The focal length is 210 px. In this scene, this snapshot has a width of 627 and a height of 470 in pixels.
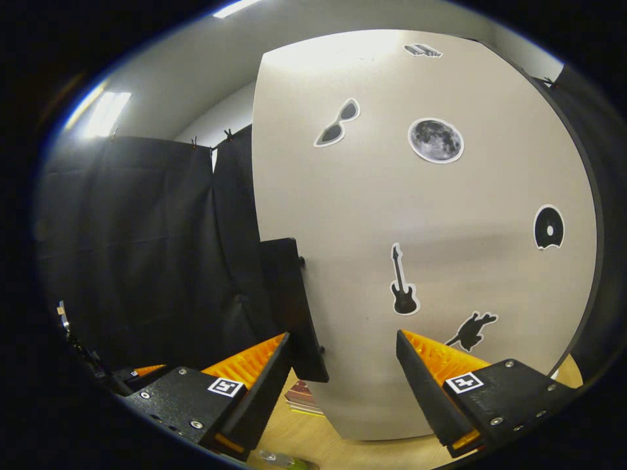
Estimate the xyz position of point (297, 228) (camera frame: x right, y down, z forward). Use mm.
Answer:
(-14, -7, 178)

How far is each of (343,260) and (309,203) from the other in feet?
0.195

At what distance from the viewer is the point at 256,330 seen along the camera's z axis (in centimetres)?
67.5

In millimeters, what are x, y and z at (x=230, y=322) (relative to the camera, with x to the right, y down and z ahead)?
(-306, 346, 648)

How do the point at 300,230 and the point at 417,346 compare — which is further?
the point at 300,230

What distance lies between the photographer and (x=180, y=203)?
599 millimetres

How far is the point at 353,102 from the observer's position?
0.148 m

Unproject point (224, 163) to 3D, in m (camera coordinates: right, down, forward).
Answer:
(-0.325, -0.286, 0.659)

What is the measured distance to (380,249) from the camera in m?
0.146

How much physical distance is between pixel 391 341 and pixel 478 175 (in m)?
0.163

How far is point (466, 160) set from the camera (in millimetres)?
111

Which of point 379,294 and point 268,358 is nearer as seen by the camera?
point 268,358

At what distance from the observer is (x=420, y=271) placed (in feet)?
0.435

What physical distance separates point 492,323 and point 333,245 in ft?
0.497

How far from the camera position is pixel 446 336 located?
121mm

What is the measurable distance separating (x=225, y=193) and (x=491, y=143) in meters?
0.705

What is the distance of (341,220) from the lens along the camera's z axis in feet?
0.524

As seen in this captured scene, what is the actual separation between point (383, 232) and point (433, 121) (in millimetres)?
109

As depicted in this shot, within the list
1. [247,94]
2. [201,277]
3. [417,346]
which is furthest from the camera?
[247,94]

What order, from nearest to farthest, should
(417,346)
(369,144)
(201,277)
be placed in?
(417,346) < (369,144) < (201,277)

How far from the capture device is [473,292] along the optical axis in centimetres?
11.3

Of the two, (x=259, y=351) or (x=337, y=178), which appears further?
(x=337, y=178)

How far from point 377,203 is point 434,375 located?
13.3 centimetres
